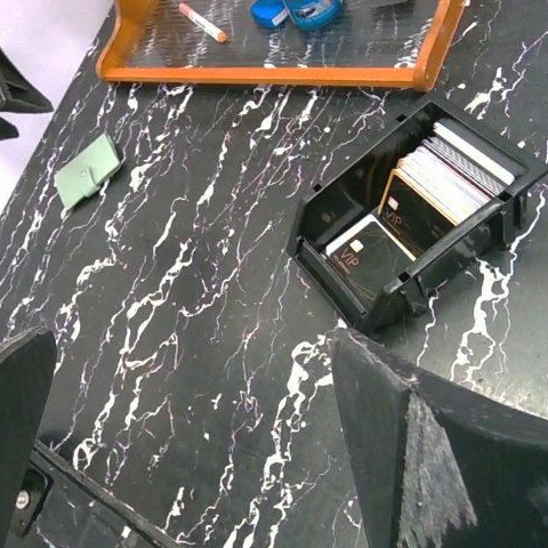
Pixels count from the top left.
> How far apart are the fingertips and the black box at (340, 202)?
13.3 in
